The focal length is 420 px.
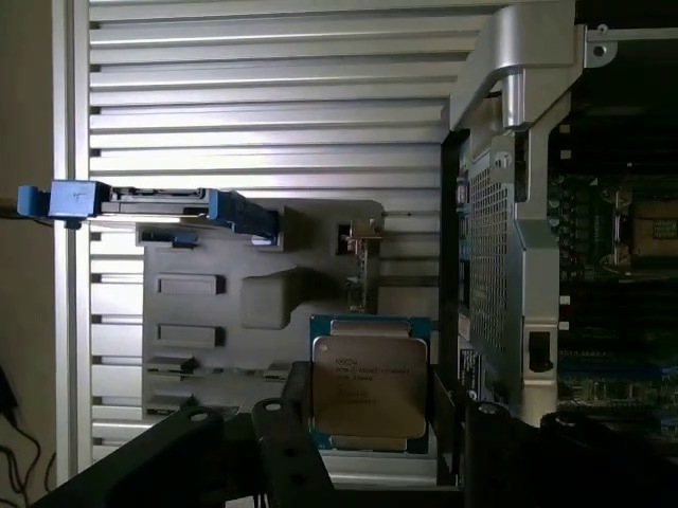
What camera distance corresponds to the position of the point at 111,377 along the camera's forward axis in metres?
0.40

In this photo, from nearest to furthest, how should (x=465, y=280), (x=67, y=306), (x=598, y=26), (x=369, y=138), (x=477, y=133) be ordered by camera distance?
(x=598, y=26), (x=477, y=133), (x=465, y=280), (x=369, y=138), (x=67, y=306)

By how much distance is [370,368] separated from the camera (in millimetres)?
139

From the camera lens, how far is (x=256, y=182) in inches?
15.11

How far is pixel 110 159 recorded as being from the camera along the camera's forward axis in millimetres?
395

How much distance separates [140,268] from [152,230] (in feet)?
0.20

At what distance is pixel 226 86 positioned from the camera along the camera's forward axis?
0.38 metres

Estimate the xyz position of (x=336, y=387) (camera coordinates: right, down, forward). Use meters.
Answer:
(-0.001, 0.043, 0.140)

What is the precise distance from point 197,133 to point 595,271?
1.212ft

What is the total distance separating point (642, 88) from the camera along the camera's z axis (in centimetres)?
28.4

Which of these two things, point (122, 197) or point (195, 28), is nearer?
point (122, 197)

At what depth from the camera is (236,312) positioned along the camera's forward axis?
0.38m

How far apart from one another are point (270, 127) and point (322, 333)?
28.3 cm

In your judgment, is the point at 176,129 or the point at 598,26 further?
the point at 176,129

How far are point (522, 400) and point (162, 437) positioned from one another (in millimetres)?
174

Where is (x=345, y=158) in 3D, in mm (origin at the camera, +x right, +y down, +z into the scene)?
(7, -91, 376)

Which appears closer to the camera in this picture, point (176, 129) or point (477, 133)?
point (477, 133)

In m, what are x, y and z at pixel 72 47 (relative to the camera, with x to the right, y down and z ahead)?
(-0.258, -0.206, 0.400)

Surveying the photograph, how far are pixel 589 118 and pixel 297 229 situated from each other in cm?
26.1

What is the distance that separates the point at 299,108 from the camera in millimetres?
378

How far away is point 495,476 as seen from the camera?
76 millimetres

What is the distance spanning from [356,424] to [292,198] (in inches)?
10.64

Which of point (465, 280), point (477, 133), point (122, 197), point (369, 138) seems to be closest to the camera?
point (122, 197)
